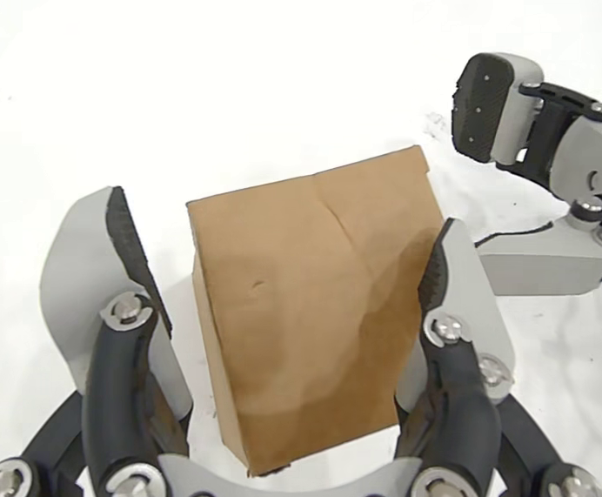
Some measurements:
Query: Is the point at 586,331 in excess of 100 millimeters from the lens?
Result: yes
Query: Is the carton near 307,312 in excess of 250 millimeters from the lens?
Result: no
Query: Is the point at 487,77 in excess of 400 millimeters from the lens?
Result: no
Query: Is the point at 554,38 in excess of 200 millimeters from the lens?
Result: yes
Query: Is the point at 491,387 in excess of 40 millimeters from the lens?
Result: yes
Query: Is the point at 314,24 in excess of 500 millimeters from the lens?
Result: no
